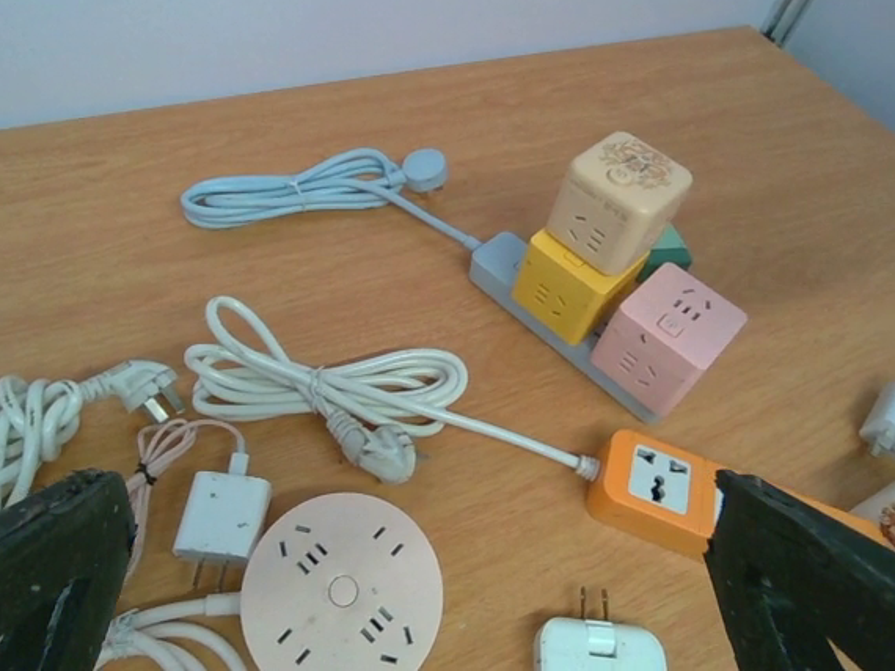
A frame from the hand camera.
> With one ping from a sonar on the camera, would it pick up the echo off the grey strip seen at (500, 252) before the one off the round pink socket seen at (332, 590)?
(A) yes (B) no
(B) no
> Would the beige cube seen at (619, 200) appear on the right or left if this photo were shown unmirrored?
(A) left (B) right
(B) right
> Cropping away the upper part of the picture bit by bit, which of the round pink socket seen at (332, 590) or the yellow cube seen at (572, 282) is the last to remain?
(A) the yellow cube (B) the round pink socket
(B) the round pink socket
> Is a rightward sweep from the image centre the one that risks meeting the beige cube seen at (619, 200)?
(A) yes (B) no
(A) yes
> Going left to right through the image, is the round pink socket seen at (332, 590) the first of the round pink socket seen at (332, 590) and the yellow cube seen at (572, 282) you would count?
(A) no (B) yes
(B) yes
